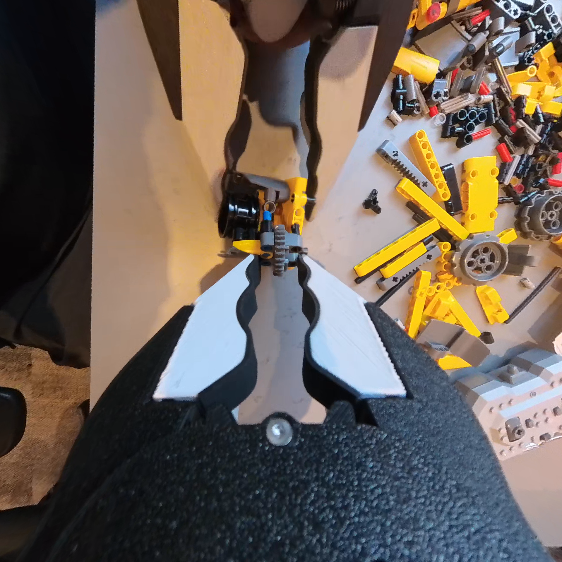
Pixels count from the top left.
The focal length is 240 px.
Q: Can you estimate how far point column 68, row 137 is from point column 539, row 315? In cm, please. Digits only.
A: 46.0
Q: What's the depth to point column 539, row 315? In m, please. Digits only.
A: 0.211
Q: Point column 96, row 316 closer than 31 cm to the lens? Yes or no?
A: yes
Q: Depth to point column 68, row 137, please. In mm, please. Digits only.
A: 219
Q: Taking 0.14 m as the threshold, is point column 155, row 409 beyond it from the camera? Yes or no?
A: no
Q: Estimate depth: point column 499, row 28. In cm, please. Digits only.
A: 15.1
